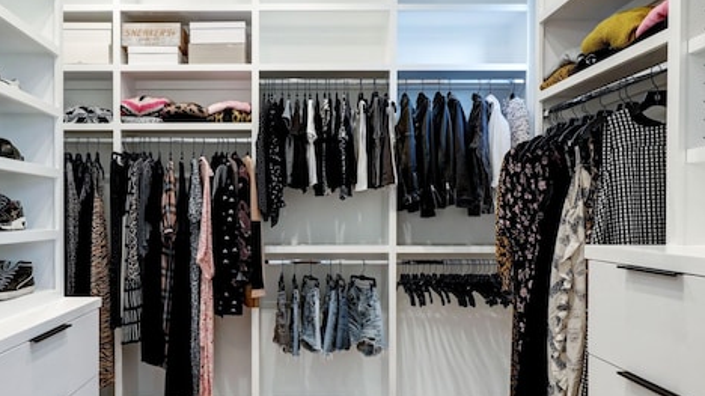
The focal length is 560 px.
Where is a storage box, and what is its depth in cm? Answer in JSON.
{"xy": [154, 35], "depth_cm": 280.4}
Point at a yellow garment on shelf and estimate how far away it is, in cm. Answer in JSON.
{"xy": [615, 30], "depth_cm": 187.9}
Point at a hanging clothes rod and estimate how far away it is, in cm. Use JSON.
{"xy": [186, 140], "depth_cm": 297.7}
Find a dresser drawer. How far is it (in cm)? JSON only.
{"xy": [677, 333], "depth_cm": 141.6}
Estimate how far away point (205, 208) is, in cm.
265.0
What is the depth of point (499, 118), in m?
2.673
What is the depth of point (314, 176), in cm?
269.2
